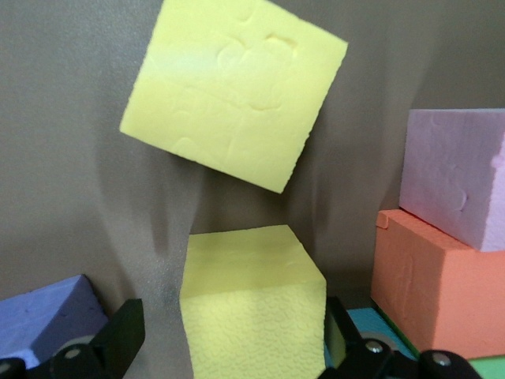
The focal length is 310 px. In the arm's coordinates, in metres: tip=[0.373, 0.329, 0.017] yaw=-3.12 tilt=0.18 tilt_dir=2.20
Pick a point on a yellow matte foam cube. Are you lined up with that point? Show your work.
Yellow matte foam cube: at (253, 291)
Spot straight below the gripper: (234, 302)
Error right in the image ≈ 0.007 m
Error up in the image ≈ 0.030 m
Image right, in the arm's axes = (cos(yaw), sin(yaw)) = (cos(-3.12), sin(-3.12)) = (-1.000, -0.022)
Image up, in the arm's axes = (-sin(yaw), cos(yaw)) = (0.022, -1.000)
Move = error right × image right + error up × image up = 0.007 × (-1.000, -0.022) + 0.030 × (0.022, -1.000) = (-0.006, -0.030) m
Goal = tip + move = (0.373, 0.329) + (-0.006, -0.030) = (0.367, 0.299) m
Distance to move = √((-0.006)² + (-0.030)²) = 0.031 m
Lined up (within 0.02 m)? 0.031 ≥ 0.02, so no
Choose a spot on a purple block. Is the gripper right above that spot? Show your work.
Purple block: at (453, 181)
Spot straight below the gripper: (234, 302)
Error right in the image ≈ 0.105 m
Error up in the image ≈ 0.066 m
Image right, in the arm's axes = (cos(yaw), sin(yaw)) = (cos(-3.12), sin(-3.12)) = (-1.000, -0.022)
Image up, in the arm's axes = (-sin(yaw), cos(yaw)) = (0.022, -1.000)
Move = error right × image right + error up × image up = 0.105 × (-1.000, -0.022) + 0.066 × (0.022, -1.000) = (-0.104, -0.068) m
Goal = tip + move = (0.373, 0.329) + (-0.104, -0.068) = (0.269, 0.261) m
Distance to move = √((-0.104)² + (-0.068)²) = 0.124 m
Lined up (within 0.02 m)? 0.124 ≥ 0.02, so no
